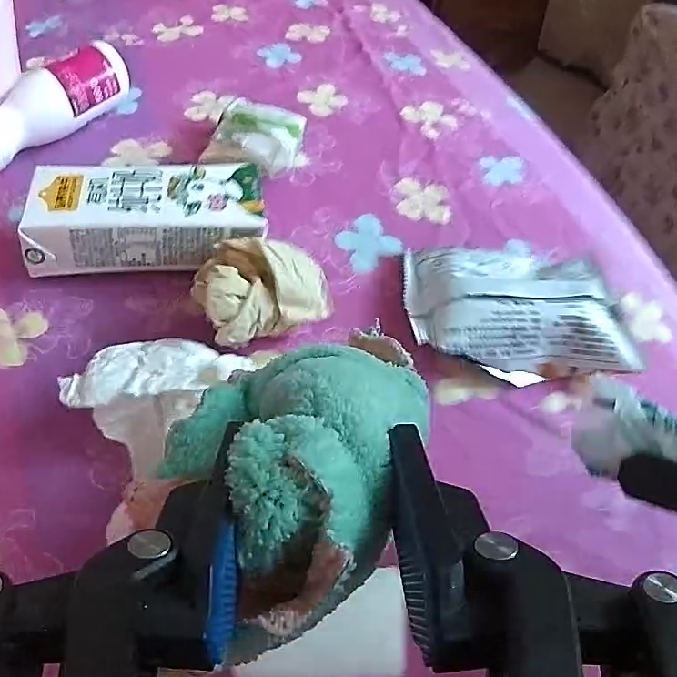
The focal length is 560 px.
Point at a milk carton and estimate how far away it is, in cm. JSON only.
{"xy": [137, 219], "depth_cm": 24.4}
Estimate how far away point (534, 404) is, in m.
0.264
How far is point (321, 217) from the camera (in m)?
0.319
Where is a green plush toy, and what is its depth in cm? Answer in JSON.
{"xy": [301, 442], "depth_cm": 10.0}
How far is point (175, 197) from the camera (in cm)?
25.6
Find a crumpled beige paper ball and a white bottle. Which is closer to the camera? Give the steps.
Crumpled beige paper ball: pixel (260, 289), depth ≈ 23.5 cm
White bottle: pixel (55, 106), depth ≈ 29.7 cm
Depths: 23.5 < 29.7
Closer to the camera: crumpled beige paper ball
